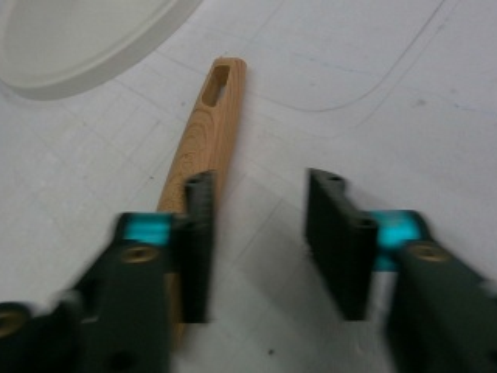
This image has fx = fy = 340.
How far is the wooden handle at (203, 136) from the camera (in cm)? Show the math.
Real span ≈ 2.0 cm
Edge pixels: (185, 130), (233, 146)
Span in the image = √((233 − 185)² + (146 − 130)²) = 51 px
Depth = focal length × real span / span in the image = 340 × 2.0 / 51 = 13.3 cm
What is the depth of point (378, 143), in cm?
11.7
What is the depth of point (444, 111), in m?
0.11
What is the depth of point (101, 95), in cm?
19.4
